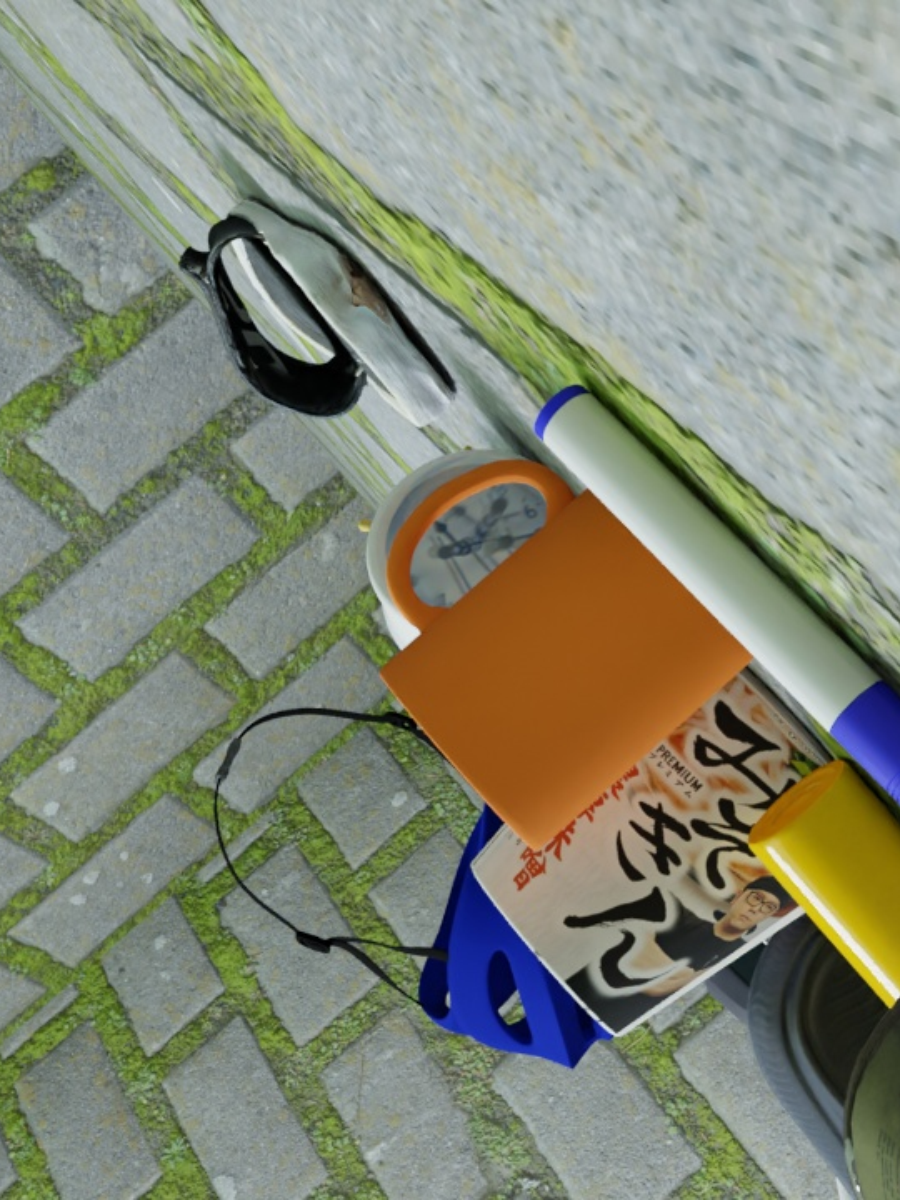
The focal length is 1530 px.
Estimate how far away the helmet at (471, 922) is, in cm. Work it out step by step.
Edges: (263, 714), (572, 1068)
Real span parallel to the image plane ≈ 23.1 cm
Apparent span = √((572 - 263)² + (1068 - 714)²) = 470 px
Distance = focal length · real span / apparent span = 1530 · 23.1 / 470 = 75.2 cm
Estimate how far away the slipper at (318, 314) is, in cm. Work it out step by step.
Edges: (236, 204), (428, 424)
Real span parallel to the image plane ≈ 13.8 cm
Apparent span = √((428 - 236)² + (424 - 204)²) = 292 px
Distance = focal length · real span / apparent span = 1530 · 13.8 / 292 = 72.3 cm
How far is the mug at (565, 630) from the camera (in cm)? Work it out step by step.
Edges: (414, 507), (646, 756)
Real span parallel to the image plane ≈ 11.1 cm
Apparent span = √((646 - 414)² + (756 - 507)²) = 340 px
Distance = focal length · real span / apparent span = 1530 · 11.1 / 340 = 50.0 cm
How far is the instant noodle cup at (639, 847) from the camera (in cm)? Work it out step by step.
Edges: (532, 952), (823, 750)
Real span parallel to the image plane ≈ 13.5 cm
Apparent span = √((823 - 532)² + (952 - 750)²) = 354 px
Distance = focal length · real span / apparent span = 1530 · 13.5 / 354 = 58.3 cm
